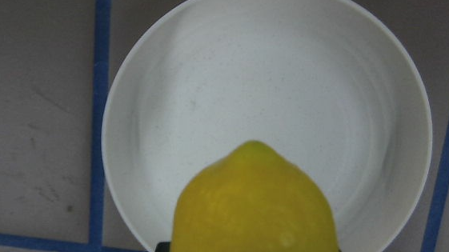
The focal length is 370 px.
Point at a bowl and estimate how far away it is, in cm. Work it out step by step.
Location: (283, 64)
Edge pixels: (105, 107), (432, 134)
Span in pixels = sqrt((432 - 105)**2 + (134 - 107)**2) = 328 px
True span ~ 19.2 cm
Depth = focal length * true span / span in pixels = 370 * 19.2 / 328 = 21.7 cm
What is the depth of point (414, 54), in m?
0.234
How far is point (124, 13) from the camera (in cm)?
23.3
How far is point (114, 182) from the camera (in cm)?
22.8
